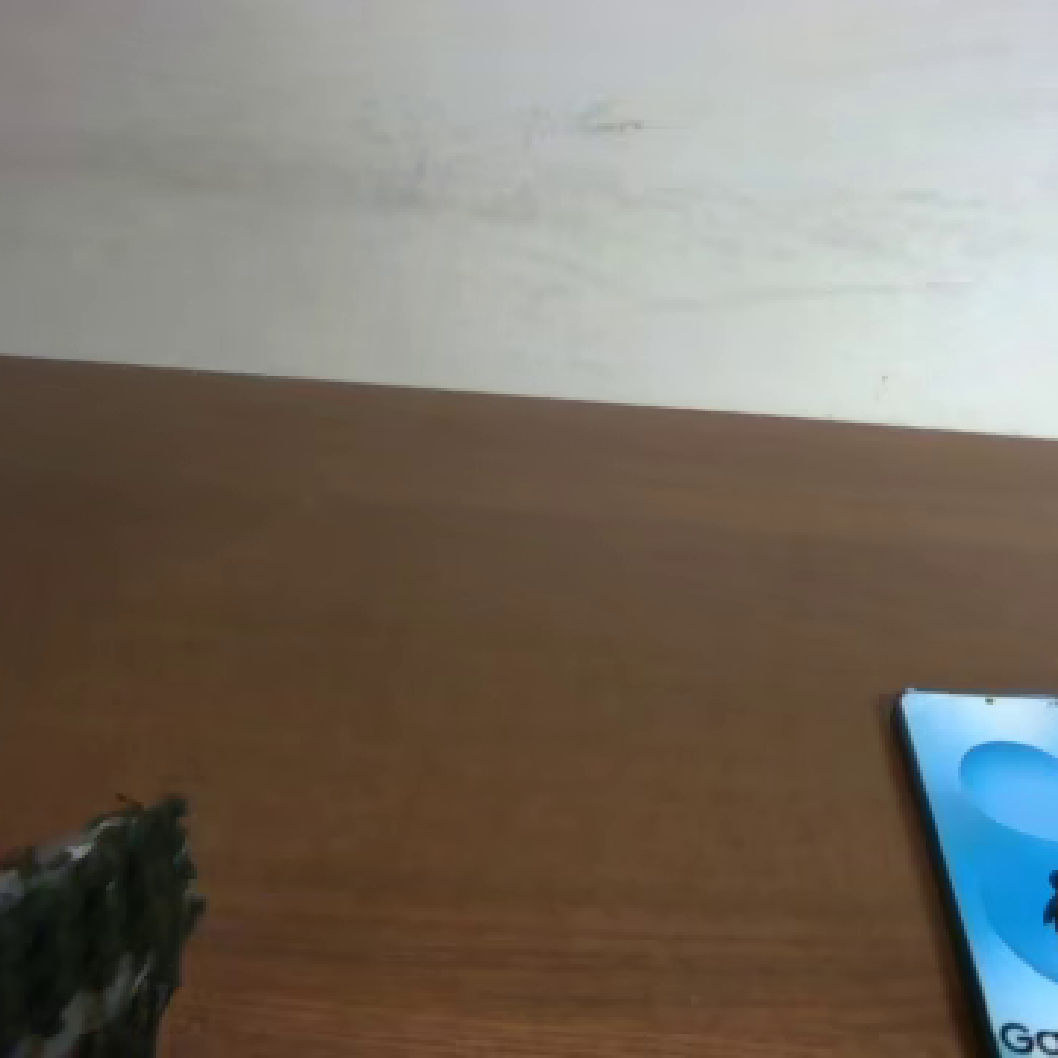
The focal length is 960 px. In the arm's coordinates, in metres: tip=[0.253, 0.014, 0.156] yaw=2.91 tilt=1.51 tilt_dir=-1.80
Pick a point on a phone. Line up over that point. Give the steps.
Phone: at (1018, 780)
Spot straight below the gripper: below the picture
Gap right in the picture: about 0.142 m
Gap up in the picture: about 0.187 m
Picture right, in the arm's axes = (cos(yaw), sin(yaw)) = (cos(2.91), sin(2.91)) = (-0.973, 0.230)
Picture up, in the arm's axes = (-sin(yaw), cos(yaw)) = (-0.230, -0.973)
Move = gap right * picture right + gap up * picture up = 0.142 * (-0.973, 0.230) + 0.187 * (-0.230, -0.973) = (-0.181, -0.149) m
Target = tip + move = (0.253, 0.014) + (-0.181, -0.149) = (0.072, -0.135) m
Distance to move = sqrt((-0.181)^2 + (-0.149)^2) = 0.234 m
Already lined up (within 0.02 m)? 0.234 >= 0.02, so no
